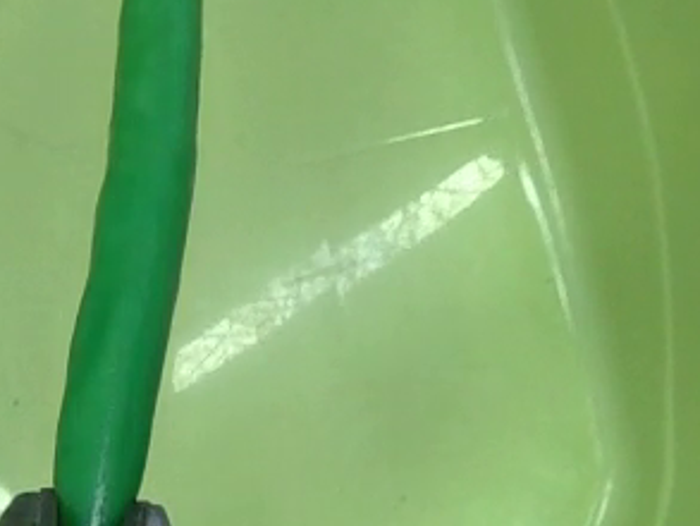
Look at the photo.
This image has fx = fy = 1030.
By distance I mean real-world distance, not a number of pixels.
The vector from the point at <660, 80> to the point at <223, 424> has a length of 15.4 cm.
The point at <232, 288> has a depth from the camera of 31.9 cm.
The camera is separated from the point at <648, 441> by 31.8 cm.
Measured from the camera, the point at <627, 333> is 32.3 cm away.
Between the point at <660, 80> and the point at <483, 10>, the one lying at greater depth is the point at <483, 10>.
